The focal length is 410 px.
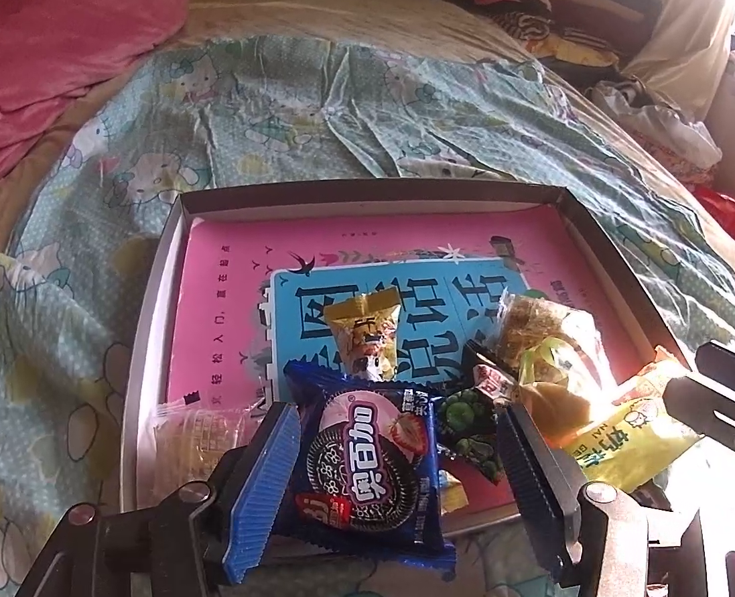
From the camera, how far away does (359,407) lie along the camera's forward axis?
145mm

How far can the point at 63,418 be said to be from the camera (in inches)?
7.18

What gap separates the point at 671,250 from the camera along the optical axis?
0.974 feet

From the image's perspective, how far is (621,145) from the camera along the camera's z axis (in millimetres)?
511

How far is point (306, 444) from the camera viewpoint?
13.6 centimetres

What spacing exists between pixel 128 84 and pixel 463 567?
59.8 centimetres

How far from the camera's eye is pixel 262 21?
2.563 ft

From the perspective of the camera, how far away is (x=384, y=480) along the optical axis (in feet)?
0.438

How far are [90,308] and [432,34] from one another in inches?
35.72

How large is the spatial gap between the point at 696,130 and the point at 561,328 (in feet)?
4.528

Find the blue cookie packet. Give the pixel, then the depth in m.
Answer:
(368, 475), 0.134 m

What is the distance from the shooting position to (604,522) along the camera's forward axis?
0.195 feet

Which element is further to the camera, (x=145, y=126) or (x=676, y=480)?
(x=145, y=126)

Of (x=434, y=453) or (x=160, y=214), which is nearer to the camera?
(x=434, y=453)

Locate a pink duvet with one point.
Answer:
(9,68)

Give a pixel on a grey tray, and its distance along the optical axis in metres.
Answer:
[378, 194], 0.294 metres

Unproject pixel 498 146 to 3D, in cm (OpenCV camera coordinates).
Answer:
(14.4, -17.2, 42.7)

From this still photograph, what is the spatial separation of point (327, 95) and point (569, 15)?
145.5 centimetres

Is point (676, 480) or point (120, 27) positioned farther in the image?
point (120, 27)

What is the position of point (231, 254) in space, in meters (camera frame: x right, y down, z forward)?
(-0.090, -0.029, 0.263)
